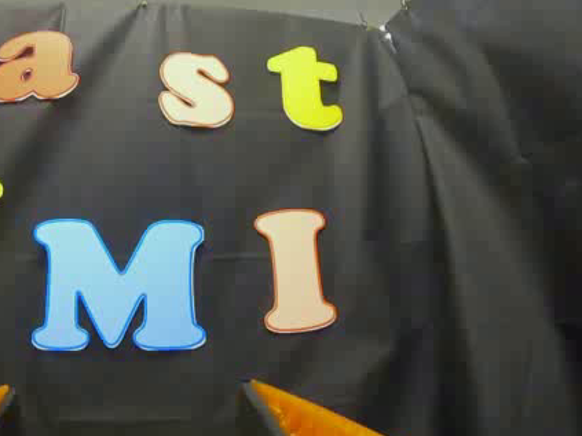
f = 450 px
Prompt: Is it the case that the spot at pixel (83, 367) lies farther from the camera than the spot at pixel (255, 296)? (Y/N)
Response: N

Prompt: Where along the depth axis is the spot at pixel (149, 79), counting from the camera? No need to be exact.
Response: approx. 98 cm

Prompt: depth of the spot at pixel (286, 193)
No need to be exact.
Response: approx. 101 cm

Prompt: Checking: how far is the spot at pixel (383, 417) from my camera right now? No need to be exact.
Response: approx. 90 cm

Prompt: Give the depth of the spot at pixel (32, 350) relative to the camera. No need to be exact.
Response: approx. 71 cm

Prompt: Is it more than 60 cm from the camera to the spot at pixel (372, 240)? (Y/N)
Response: Y

